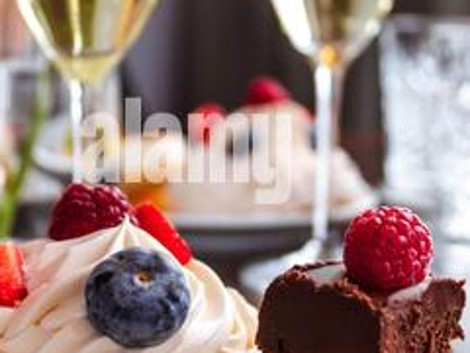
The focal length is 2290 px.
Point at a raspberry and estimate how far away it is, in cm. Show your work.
Pixel: (388, 250)
Edges: (345, 248), (433, 252)
Size in the image = sqrt((433 - 345)**2 + (252 - 248)**2) = 88 px
Real size ~ 1.8 cm
Depth = focal length * real size / size in the image = 2290 * 1.8 / 88 = 46.8 cm
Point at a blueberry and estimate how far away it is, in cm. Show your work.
Pixel: (138, 299)
Edges: (87, 293), (188, 302)
Size in the image = sqrt((188 - 87)**2 + (302 - 293)**2) = 101 px
Real size ~ 2.1 cm
Depth = focal length * real size / size in the image = 2290 * 2.1 / 101 = 47.6 cm
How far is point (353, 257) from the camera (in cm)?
47.3
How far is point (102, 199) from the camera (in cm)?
52.6
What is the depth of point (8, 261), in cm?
50.3
